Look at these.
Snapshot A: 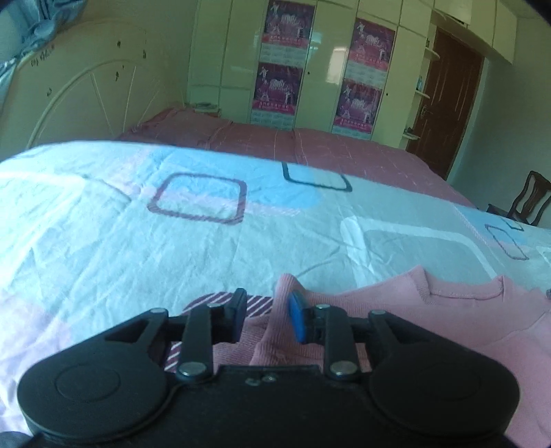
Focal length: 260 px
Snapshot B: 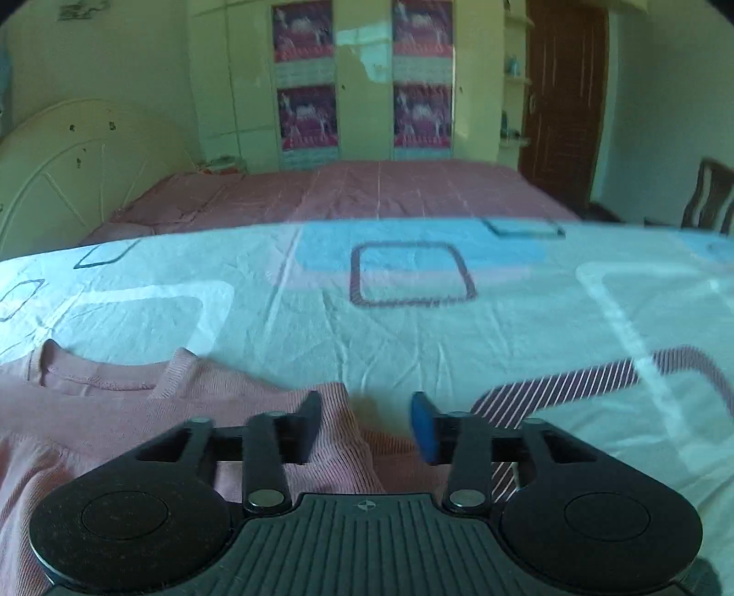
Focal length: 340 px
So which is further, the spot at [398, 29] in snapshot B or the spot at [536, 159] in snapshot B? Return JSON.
{"answer": "spot at [536, 159] in snapshot B"}
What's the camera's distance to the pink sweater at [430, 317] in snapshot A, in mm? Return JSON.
{"answer_mm": 182}
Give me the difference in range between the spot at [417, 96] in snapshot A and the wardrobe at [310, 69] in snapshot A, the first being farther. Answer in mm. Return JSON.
{"answer_mm": 294}
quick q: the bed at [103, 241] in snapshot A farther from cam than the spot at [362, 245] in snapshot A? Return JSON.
{"answer": false}
